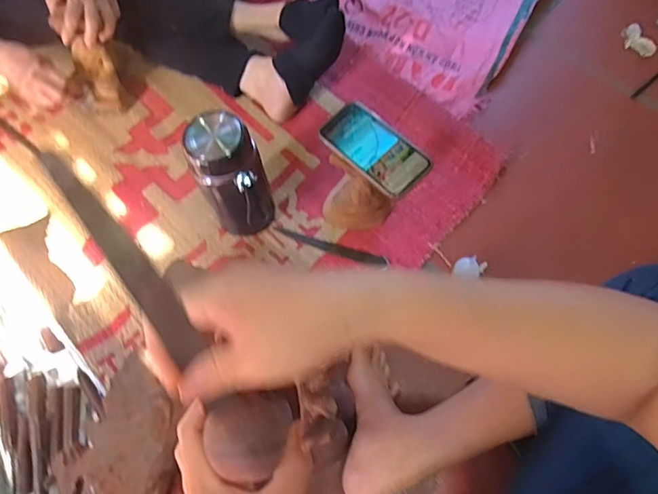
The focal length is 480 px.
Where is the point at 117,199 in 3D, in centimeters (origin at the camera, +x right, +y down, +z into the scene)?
(-35.6, -8.1, 81.5)

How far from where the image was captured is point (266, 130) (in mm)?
870

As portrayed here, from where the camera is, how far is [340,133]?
2.117ft

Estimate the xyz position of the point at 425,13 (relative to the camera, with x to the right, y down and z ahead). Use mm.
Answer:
(191, -463, 957)

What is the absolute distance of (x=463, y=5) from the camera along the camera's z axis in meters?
0.96

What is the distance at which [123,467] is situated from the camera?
0.58 meters

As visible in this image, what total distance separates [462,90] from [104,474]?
81.1 cm

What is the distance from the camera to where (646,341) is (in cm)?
26.4

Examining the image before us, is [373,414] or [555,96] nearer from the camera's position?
[373,414]

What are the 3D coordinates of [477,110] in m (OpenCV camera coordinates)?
(0.267, -0.245, 0.870)

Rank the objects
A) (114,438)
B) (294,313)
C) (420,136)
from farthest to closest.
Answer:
1. (420,136)
2. (114,438)
3. (294,313)

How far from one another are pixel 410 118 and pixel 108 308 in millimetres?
597

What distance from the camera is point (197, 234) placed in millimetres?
803

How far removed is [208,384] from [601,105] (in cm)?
84.9

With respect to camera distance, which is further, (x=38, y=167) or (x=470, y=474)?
(x=38, y=167)

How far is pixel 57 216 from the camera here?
0.82 meters

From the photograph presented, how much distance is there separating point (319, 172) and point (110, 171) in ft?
1.19

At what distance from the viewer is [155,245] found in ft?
2.58

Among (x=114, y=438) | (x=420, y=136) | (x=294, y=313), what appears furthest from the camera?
(x=420, y=136)

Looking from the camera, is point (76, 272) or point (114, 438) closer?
point (114, 438)

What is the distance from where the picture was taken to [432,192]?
0.81 meters

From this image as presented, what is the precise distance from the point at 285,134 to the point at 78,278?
1.377 ft

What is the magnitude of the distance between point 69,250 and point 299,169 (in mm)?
401
